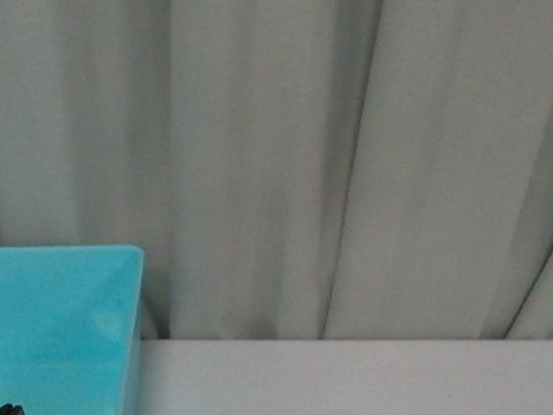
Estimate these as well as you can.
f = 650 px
### How far from pixel [448, 308] is pixel [368, 30]?
[A] 0.566 meters
[B] 0.228 meters
[C] 0.360 meters
[D] 0.890 meters
B

### Now find how far pixel [439, 344] is from pixel [423, 31].
[A] 0.403 meters
[B] 0.260 meters
B

### What's the camera depth reading for pixel [423, 31]?
[A] 0.405 meters
[B] 0.216 meters
A

### How far does pixel [373, 166] lie from the point of view of this shot?
[A] 0.864 meters
[B] 0.449 meters
B

